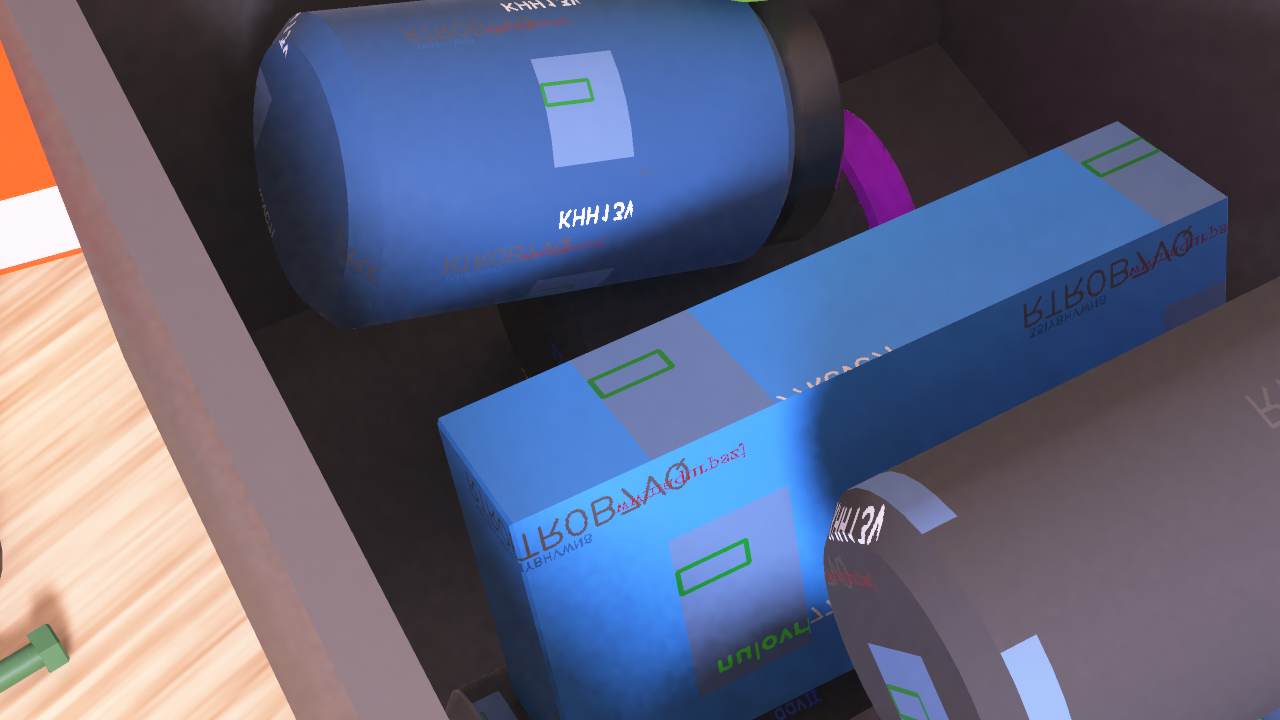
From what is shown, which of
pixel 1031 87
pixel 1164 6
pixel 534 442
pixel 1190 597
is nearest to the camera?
pixel 1190 597

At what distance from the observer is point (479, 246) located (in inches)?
19.09

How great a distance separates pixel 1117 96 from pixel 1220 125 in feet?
0.159

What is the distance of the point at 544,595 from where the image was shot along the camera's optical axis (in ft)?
1.414

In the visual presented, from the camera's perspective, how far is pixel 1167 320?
0.475 metres

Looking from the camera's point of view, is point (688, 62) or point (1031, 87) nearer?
point (688, 62)

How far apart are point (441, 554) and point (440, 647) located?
0.096 feet

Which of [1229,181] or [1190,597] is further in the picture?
[1229,181]

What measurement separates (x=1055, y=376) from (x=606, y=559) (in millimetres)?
112

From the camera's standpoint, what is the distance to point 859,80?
69.6cm

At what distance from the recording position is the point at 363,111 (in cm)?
46.6

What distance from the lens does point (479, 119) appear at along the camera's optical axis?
477mm

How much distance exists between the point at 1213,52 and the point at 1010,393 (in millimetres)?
149

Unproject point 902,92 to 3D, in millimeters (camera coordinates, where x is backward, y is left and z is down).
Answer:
(-693, -87, -89)

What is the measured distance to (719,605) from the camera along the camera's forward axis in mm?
457

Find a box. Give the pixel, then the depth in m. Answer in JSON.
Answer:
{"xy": [787, 402], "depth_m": 0.434}

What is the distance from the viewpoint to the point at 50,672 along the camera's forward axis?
22.72 inches

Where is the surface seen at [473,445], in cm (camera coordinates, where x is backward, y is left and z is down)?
(-43.7, 3.5, 1.8)
